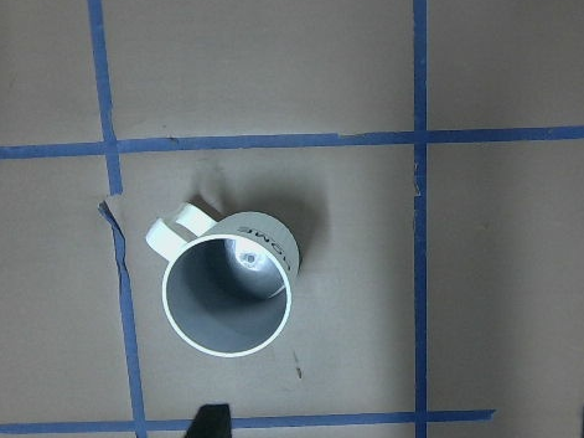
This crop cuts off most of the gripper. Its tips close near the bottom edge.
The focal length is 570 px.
Operator: What two moves in the plane perpendicular to the gripper's axis would put the TCP in line with the handle in centimeters? Tell me briefly.
Robot: Roughly 14.1 cm left and 1.4 cm up.
Operator: how far forward must the claw go to be level with the handle
Give it in centimeters. Tell me briefly.
Robot: Roughly 22.0 cm ahead of the tips.
